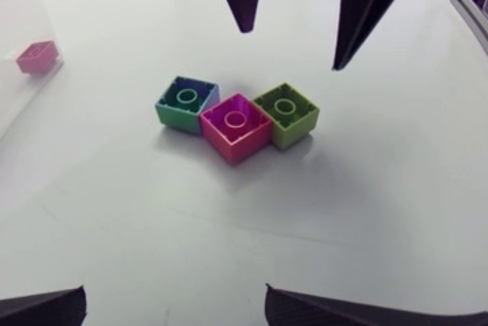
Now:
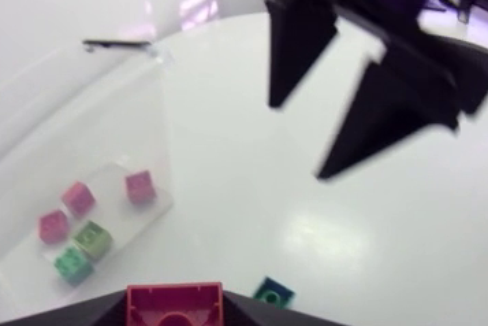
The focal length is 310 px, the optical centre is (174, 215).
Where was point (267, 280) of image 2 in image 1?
[178, 79]
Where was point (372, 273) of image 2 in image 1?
[307, 64]
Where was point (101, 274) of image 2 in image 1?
out of view
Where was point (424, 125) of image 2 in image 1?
moved
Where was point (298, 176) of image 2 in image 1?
[196, 8]
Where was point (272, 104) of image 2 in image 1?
out of view
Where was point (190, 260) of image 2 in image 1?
[87, 102]
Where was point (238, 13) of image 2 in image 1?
out of view
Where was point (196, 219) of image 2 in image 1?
[89, 67]
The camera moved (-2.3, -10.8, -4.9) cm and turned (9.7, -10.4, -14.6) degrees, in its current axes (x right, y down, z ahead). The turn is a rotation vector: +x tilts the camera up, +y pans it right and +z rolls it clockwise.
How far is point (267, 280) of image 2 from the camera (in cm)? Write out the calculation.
Match in image 1: (178, 79)
Lens distortion: too large to triangulate
Estimated depth ≈ 25.6 cm
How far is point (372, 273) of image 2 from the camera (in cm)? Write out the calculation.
Match in image 1: (307, 64)
Lens distortion: too large to triangulate
Estimated depth ≈ 25.4 cm
